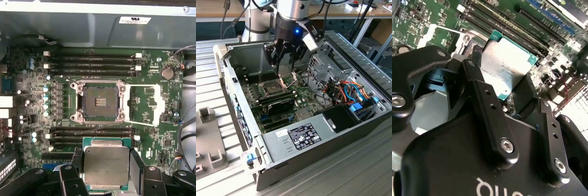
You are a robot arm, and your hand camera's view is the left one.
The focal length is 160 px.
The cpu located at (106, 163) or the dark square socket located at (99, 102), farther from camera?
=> the dark square socket
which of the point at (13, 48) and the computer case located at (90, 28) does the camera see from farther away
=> the point at (13, 48)
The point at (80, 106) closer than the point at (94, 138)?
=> no
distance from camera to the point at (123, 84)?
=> approximately 10.9 in
